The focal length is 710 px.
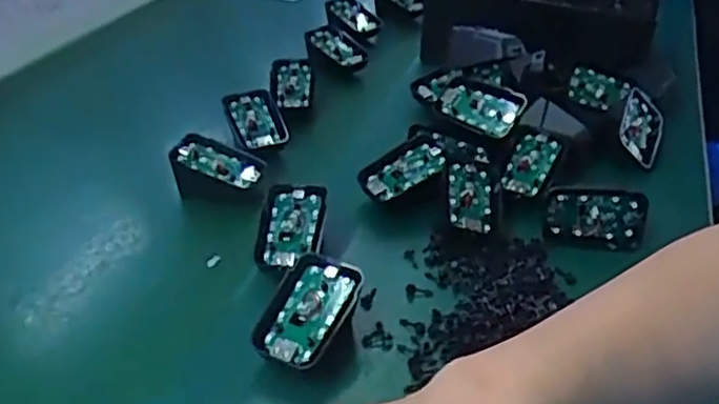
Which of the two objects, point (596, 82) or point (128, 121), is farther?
point (128, 121)

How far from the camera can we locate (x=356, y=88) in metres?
0.722

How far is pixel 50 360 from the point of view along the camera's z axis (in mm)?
834

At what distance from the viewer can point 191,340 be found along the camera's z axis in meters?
0.901

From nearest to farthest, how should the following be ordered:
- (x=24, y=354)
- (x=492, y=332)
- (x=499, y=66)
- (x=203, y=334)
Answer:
1. (x=492, y=332)
2. (x=499, y=66)
3. (x=24, y=354)
4. (x=203, y=334)

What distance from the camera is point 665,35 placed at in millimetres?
691

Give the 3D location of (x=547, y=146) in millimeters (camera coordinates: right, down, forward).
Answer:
(147, -43, 552)

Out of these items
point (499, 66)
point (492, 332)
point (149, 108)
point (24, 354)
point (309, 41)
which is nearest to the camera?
point (492, 332)

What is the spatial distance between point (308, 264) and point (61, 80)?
0.507 meters

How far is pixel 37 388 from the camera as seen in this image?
83.7 cm

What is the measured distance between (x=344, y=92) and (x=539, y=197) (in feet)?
0.846

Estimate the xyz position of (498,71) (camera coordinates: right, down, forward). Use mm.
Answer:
(123, -115, 620)

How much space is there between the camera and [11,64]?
101.9 cm

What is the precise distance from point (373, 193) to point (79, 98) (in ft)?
1.538

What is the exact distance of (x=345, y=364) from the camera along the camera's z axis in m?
0.412

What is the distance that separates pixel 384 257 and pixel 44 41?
71.6cm

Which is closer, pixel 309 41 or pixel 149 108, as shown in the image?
pixel 309 41

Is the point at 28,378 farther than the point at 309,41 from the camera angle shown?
Yes

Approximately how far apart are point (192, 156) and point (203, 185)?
2.7cm

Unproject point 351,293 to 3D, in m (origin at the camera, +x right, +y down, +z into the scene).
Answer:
(-0.005, 0.053, 0.408)

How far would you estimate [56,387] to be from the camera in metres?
0.846

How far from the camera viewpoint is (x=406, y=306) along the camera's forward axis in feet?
1.456

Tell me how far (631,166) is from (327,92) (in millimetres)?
286
